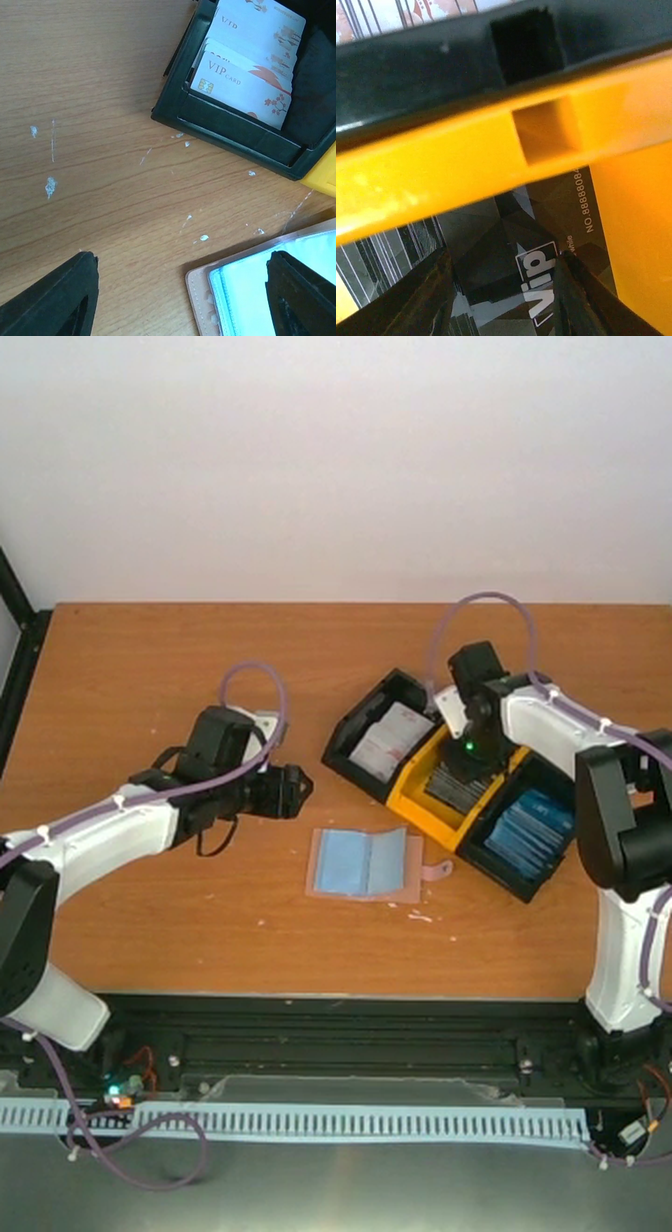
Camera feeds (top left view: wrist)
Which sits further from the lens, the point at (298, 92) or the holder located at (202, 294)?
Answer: point at (298, 92)
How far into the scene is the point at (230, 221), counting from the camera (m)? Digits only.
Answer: 0.206
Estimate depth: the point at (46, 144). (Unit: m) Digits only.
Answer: 0.180
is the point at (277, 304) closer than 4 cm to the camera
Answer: no
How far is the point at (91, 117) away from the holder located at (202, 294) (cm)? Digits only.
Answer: 14.2
